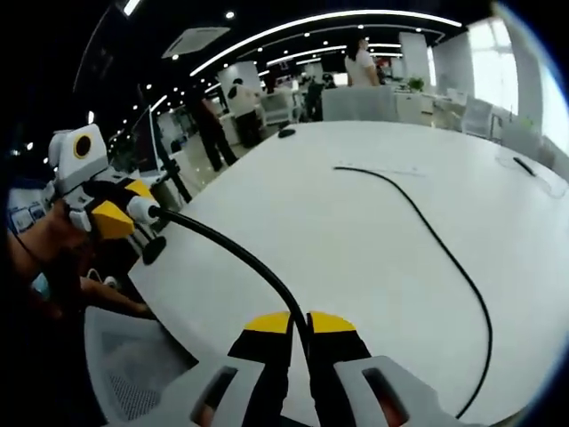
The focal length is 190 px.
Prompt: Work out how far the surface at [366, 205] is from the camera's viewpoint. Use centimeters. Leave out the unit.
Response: 38.6

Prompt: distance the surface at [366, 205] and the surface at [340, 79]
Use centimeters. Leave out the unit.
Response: 344.4

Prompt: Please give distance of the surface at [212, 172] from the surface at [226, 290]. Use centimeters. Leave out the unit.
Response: 317.4

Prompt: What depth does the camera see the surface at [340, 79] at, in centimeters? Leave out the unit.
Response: 261.5

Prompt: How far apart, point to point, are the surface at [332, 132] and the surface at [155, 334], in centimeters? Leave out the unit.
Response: 97.3

